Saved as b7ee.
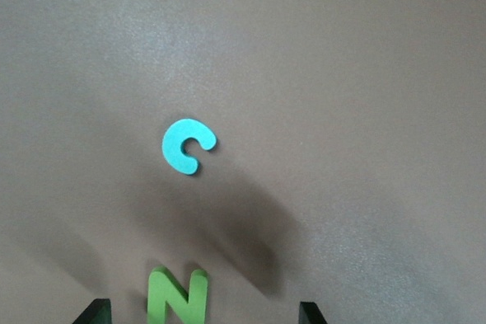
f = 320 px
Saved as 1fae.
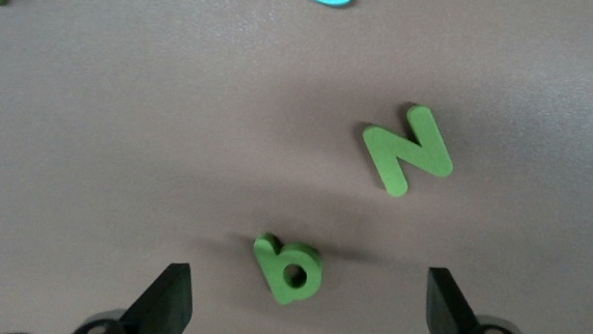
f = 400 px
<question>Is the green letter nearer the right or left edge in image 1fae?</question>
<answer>right</answer>
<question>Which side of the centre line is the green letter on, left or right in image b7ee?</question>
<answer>left</answer>
